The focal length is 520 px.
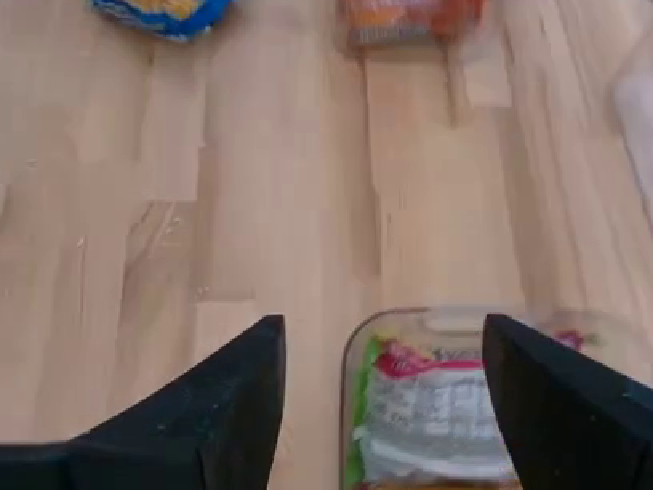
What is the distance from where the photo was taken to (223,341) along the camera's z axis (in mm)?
365

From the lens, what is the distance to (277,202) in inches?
16.21

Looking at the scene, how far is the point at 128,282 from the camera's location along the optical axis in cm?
37.5

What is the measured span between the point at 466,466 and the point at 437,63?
1.171 ft

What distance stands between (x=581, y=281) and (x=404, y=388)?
0.212 meters

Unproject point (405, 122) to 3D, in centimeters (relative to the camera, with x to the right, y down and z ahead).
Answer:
(7.0, -10.8, 45.5)

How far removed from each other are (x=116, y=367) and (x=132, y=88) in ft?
0.765

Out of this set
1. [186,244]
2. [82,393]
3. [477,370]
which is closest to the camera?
[477,370]

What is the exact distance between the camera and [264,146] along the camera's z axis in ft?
1.413

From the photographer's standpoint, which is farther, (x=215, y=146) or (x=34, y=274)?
(x=215, y=146)

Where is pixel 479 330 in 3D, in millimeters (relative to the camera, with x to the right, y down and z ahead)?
(85, 48, 285)

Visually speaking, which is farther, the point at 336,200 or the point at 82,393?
the point at 336,200

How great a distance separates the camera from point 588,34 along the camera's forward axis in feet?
1.719

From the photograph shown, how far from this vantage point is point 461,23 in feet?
1.563

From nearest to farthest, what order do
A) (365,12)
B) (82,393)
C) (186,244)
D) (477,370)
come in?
(477,370), (82,393), (186,244), (365,12)

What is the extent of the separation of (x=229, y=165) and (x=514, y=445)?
0.362 metres

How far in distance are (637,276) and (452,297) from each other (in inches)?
6.42

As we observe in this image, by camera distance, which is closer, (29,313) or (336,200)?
(29,313)

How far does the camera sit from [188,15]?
1.445 ft

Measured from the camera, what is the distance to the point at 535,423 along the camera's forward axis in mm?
83

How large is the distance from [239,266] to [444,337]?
170 millimetres

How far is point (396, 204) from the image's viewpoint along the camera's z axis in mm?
421

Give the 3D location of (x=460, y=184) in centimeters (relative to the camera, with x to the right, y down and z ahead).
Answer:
(11.3, -5.1, 43.4)
